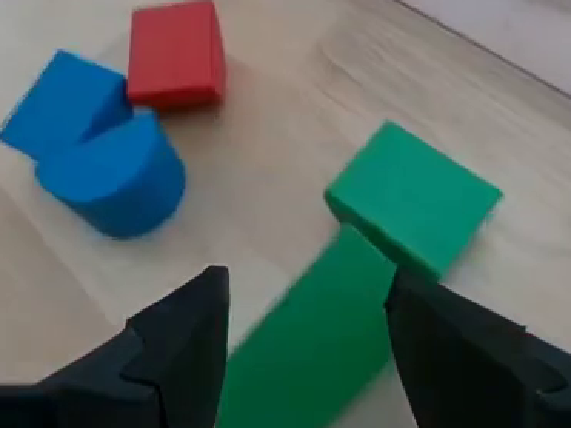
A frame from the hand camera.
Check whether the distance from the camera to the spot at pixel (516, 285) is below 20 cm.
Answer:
yes
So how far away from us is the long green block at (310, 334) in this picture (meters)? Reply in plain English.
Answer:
In this image, the depth of the long green block at (310, 334) is roughly 0.130 m.
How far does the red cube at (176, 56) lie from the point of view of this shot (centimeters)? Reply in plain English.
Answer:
The distance between the lens and the red cube at (176, 56) is 16.4 cm.
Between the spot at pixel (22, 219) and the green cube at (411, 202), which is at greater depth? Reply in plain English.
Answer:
Measured from the camera, the farther of the spot at pixel (22, 219) and the green cube at (411, 202) is the spot at pixel (22, 219).
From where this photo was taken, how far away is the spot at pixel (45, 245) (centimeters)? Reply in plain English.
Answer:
Seen from the camera, the spot at pixel (45, 245) lies at a depth of 16.6 cm.
